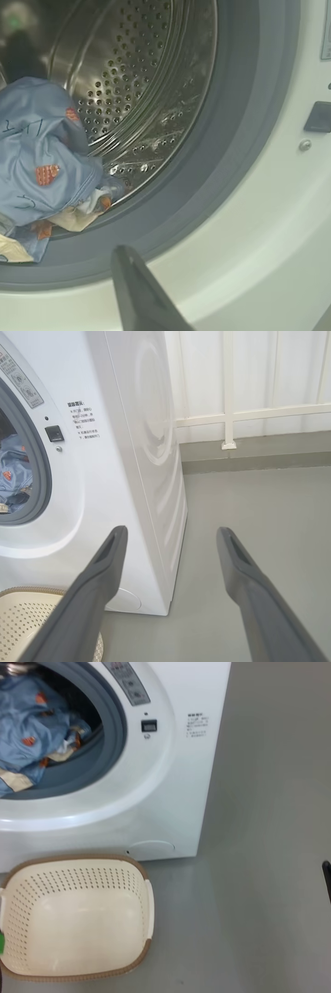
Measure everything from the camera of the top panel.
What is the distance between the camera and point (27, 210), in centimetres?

31.2

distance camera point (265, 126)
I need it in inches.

12.1

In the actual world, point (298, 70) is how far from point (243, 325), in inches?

9.3

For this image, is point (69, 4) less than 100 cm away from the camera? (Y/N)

Y

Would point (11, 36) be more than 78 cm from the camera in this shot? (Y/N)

N

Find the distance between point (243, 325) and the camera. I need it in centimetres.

38.8

